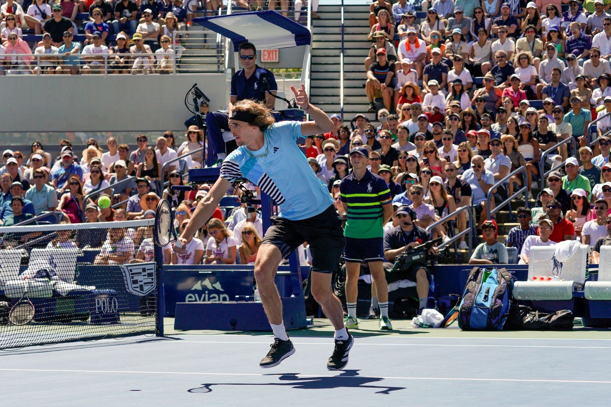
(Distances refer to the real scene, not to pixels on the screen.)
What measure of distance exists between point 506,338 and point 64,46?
15.0 m

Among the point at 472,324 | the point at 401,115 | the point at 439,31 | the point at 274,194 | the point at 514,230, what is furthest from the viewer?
the point at 439,31

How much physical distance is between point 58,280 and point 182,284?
5.56 ft

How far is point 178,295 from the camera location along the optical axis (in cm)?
1151

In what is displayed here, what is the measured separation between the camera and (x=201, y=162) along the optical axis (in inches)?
635

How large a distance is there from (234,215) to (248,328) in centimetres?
412

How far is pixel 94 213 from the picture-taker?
13.7m

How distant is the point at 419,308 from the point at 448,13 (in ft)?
33.3

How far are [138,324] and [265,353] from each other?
3548 millimetres

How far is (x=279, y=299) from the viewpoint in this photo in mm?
5934

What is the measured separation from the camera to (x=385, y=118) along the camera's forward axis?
16344 mm

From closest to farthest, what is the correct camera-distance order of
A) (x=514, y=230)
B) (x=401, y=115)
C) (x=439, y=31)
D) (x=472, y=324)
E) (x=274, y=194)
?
(x=274, y=194) → (x=472, y=324) → (x=514, y=230) → (x=401, y=115) → (x=439, y=31)

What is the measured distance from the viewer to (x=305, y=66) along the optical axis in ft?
57.7

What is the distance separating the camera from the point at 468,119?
48.0ft

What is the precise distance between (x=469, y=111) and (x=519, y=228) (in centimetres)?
350

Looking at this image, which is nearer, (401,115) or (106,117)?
(401,115)

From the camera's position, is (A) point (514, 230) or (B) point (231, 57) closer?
(A) point (514, 230)

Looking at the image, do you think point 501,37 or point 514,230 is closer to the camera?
point 514,230

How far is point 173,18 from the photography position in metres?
20.0

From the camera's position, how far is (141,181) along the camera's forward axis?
1448 cm

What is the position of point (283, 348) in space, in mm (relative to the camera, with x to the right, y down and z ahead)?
(-160, 1042, 5855)

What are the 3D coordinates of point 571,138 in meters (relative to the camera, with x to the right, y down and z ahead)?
(4.54, -1.10, 13.91)

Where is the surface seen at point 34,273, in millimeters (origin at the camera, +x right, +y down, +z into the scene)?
(-3540, 920, 10641)
